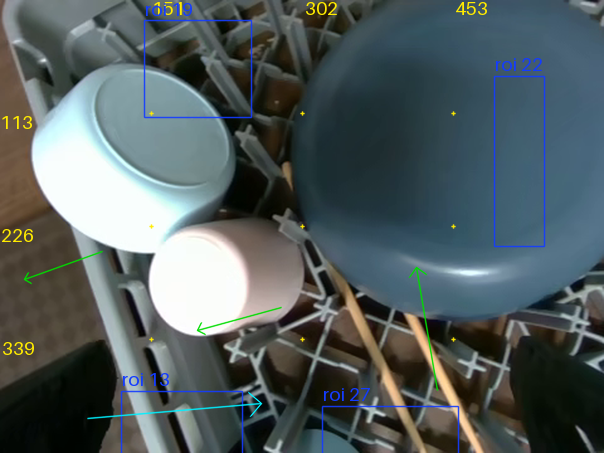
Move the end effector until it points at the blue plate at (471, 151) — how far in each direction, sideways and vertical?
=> The alignment correction needed for the blue plate at (471, 151) in the gripper frame is 8.1 centimetres right and 2.1 centimetres up.
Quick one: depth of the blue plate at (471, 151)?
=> The blue plate at (471, 151) is at a depth of 19.9 centimetres.
